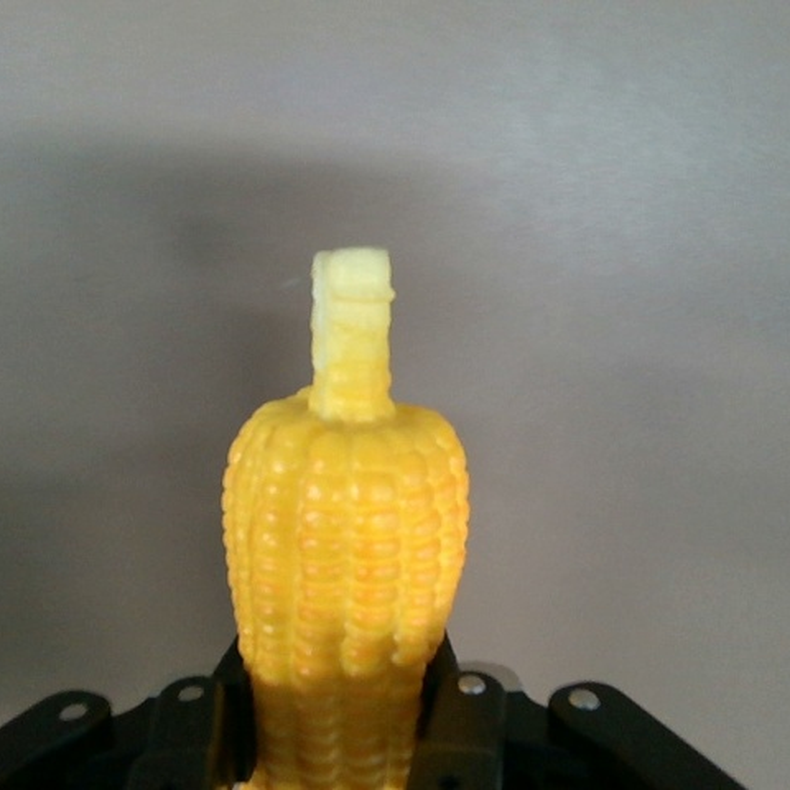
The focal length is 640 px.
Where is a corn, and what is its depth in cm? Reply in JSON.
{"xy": [346, 484], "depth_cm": 11.5}
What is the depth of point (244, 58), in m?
0.219
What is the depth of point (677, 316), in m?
0.242
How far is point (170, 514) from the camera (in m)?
0.276
